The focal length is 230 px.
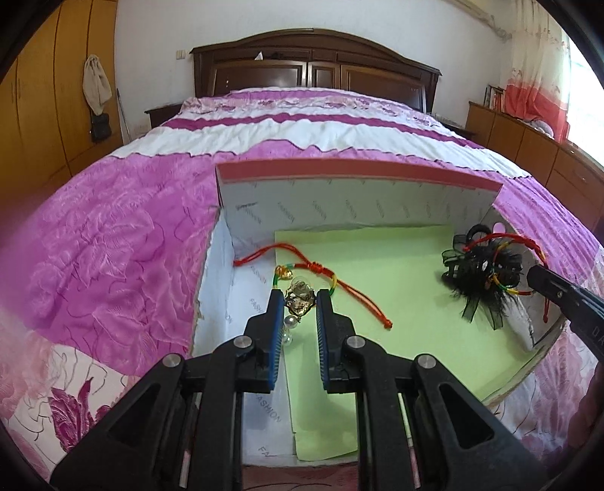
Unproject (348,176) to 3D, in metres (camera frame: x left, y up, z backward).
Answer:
(-0.036, 0.046, -0.158)

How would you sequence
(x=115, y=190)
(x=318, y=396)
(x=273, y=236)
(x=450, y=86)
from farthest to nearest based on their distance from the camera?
1. (x=450, y=86)
2. (x=115, y=190)
3. (x=273, y=236)
4. (x=318, y=396)

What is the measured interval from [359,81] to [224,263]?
1825 mm

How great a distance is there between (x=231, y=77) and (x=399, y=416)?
1.906 meters

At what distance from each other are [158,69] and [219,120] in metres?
1.488

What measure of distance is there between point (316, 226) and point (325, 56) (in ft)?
5.991

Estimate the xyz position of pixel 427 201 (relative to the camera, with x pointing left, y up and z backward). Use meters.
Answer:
(-0.114, 0.035, -0.181)

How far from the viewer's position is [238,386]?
60 mm

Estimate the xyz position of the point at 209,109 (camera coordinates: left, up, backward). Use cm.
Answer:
(42.7, 63.1, -92.8)

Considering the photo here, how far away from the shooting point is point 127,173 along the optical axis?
0.328m

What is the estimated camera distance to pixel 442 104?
5.113 feet

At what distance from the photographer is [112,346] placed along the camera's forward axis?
0.117 metres

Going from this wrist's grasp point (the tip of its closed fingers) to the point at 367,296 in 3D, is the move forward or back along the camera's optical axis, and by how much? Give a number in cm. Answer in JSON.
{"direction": "forward", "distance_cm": 3.5}

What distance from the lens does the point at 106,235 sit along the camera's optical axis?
0.183 meters

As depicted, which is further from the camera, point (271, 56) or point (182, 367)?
point (271, 56)

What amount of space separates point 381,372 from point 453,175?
0.176m

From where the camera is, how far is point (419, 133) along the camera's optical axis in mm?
711

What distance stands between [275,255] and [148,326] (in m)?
0.118

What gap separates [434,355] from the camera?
12.6cm

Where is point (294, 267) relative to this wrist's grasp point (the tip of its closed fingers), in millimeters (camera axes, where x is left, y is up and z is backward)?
(3, 13, -53)

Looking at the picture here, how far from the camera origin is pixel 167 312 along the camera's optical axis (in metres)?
0.143

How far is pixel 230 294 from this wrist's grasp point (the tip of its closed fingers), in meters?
0.063

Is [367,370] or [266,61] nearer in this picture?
[367,370]

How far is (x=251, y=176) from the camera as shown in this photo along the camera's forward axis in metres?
0.148

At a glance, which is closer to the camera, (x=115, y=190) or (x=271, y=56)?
(x=115, y=190)

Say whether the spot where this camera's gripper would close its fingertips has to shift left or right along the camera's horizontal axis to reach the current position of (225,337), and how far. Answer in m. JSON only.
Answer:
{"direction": "left", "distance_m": 0.047}

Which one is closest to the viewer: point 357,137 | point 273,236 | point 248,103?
point 273,236
